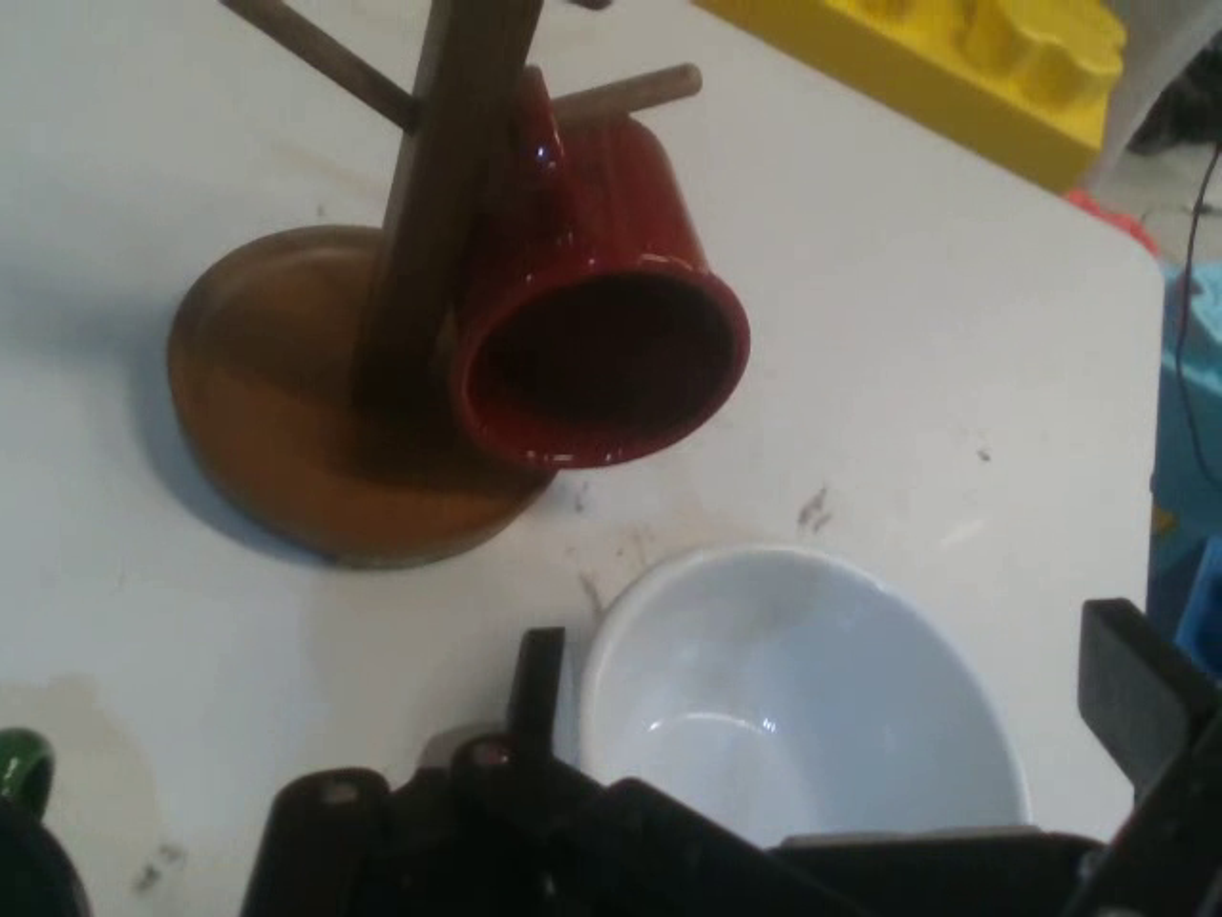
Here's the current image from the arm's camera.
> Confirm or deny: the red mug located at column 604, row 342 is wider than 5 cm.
yes
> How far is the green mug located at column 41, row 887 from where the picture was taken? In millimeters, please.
249 mm
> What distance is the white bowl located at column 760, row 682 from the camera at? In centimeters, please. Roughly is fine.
40 cm
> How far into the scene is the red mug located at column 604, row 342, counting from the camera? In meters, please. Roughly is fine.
0.43 m
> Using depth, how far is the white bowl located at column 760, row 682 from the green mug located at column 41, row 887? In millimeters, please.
230 mm
